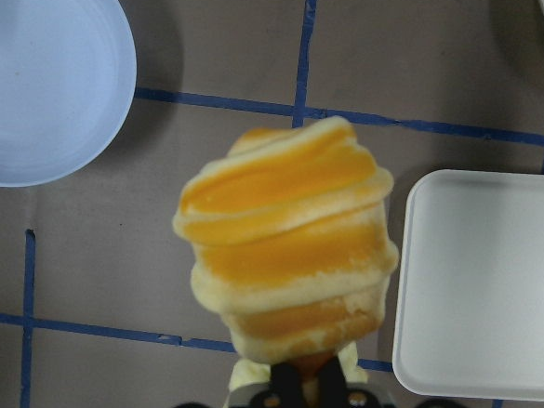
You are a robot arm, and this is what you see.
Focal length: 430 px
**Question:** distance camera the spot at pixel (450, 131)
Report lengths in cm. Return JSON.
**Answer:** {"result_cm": 40.1}

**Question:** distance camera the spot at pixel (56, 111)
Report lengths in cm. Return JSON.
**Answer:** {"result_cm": 40.3}

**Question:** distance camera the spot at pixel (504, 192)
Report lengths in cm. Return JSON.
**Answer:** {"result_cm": 40.4}

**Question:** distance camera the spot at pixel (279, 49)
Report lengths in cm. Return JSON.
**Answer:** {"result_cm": 39.5}

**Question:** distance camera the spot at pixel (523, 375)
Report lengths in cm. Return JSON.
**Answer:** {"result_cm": 42.5}

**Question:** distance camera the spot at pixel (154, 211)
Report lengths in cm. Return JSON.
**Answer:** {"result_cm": 41.7}

